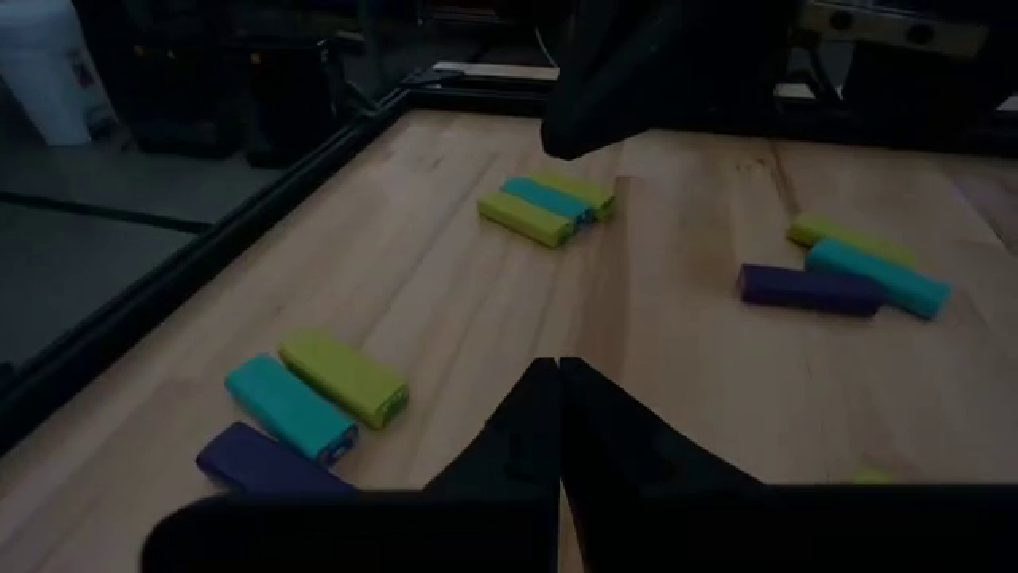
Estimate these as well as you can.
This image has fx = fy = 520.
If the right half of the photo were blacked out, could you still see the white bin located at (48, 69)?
yes

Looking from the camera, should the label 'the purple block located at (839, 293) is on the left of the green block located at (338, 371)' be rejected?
yes

